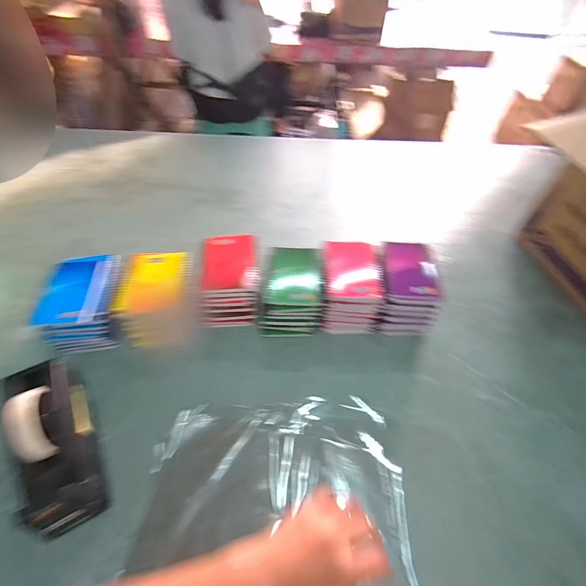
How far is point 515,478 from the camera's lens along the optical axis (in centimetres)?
48.1

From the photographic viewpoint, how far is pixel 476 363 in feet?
1.91

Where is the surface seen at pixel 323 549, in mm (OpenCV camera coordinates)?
(23, 194, 249)

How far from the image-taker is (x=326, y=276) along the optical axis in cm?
57.9

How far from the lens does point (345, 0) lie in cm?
178.0

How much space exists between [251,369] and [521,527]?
445 mm

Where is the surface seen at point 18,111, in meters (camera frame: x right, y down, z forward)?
(-0.935, -0.617, 1.121)

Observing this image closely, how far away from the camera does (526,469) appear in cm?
49.0

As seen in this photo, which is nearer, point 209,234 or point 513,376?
point 513,376

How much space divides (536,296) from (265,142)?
2.679 feet

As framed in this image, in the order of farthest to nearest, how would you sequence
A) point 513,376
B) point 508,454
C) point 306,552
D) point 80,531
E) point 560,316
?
point 560,316, point 513,376, point 508,454, point 80,531, point 306,552

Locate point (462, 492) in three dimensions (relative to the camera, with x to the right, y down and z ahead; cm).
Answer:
(24.1, 28.3, 46.6)

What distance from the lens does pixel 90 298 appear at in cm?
54.0

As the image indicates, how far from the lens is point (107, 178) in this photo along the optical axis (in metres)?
0.94

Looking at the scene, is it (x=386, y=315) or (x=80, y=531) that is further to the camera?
(x=386, y=315)

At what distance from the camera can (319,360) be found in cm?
60.0

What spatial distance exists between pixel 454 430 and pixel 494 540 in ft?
0.45

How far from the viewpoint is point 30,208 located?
2.726 feet

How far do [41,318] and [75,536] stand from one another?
12.11 inches

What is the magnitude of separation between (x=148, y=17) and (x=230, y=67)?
0.83 meters

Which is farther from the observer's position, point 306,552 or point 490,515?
point 490,515

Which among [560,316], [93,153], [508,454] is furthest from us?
[93,153]

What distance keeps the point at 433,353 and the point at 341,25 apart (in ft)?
6.51
